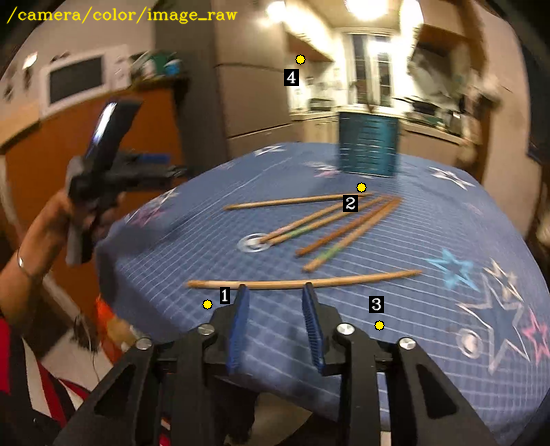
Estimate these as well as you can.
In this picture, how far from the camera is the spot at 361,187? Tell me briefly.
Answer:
Depth: 36.9 cm.
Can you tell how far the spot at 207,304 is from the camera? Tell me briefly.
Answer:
Somewhere near 17.8 cm.
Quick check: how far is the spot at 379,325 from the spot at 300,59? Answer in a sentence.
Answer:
I get 331.0 cm.
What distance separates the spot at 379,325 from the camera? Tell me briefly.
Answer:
Roughly 14.2 cm.
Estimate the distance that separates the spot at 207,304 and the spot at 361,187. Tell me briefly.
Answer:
About 33.1 cm, straight-line.
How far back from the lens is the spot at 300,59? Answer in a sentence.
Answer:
The camera is 222.9 cm from the spot at 300,59.
